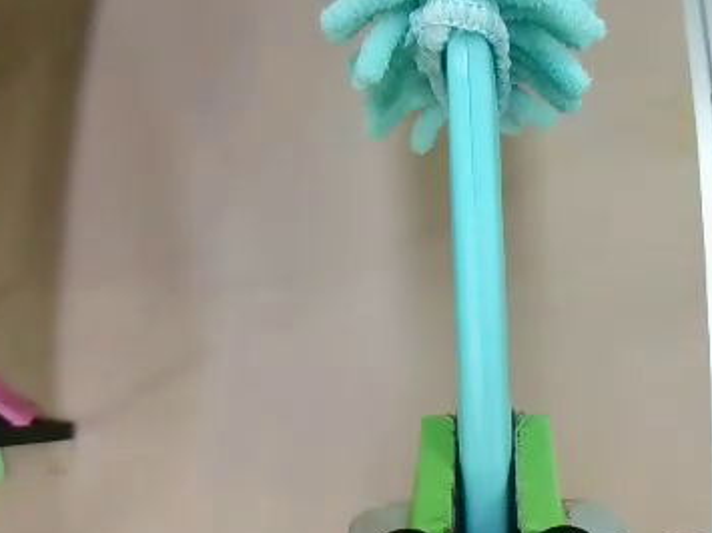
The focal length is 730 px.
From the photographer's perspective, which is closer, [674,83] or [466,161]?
[466,161]

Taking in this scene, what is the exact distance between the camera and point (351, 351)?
1.390ft

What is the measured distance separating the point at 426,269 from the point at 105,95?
0.807 ft

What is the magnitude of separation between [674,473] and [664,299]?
0.107 metres

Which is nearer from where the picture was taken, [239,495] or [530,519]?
[530,519]

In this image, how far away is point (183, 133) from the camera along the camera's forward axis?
45.6 centimetres

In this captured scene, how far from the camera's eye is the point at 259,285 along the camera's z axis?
43.5 cm

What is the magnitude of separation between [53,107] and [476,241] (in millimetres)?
425

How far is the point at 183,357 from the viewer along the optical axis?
1.421 feet

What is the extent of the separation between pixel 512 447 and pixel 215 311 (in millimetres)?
326

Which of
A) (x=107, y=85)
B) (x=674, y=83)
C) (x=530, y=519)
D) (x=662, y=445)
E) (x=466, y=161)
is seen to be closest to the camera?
(x=530, y=519)

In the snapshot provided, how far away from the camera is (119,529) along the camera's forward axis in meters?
0.420

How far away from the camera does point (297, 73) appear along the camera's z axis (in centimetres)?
45.5

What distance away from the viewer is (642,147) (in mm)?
427

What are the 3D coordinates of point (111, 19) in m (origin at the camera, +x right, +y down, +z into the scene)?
(-0.177, -0.171, 0.477)

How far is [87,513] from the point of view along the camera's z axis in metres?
0.423

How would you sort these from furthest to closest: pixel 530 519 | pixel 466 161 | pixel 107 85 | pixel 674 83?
pixel 107 85, pixel 674 83, pixel 466 161, pixel 530 519

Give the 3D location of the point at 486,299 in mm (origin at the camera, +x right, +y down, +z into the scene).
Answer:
(24, 6, 132)

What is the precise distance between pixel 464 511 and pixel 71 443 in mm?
371

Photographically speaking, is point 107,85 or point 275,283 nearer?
point 275,283

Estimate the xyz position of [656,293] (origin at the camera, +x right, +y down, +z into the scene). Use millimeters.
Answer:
(180, 17, 411)

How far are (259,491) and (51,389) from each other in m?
0.150

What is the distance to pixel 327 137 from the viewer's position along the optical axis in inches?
17.57
